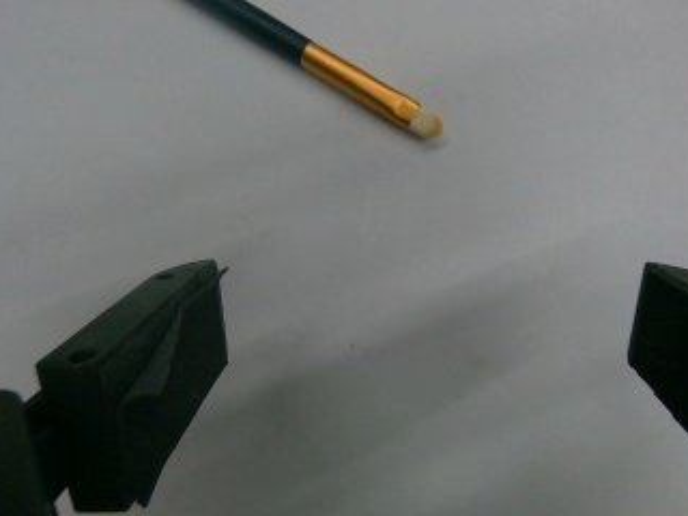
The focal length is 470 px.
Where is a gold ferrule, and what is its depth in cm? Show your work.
Position in the image: (349, 80)
Edges: (303, 53), (414, 118)
Size in the image = sqrt((414 - 303)^2 + (118 - 53)^2) = 129 px
Actual size ≈ 3.6 cm
Depth = focal length * actual size / size in the image = 470 * 3.6 / 129 = 13.1 cm
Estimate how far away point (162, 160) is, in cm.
12.5
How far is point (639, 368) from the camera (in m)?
0.094
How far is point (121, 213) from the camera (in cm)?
12.1
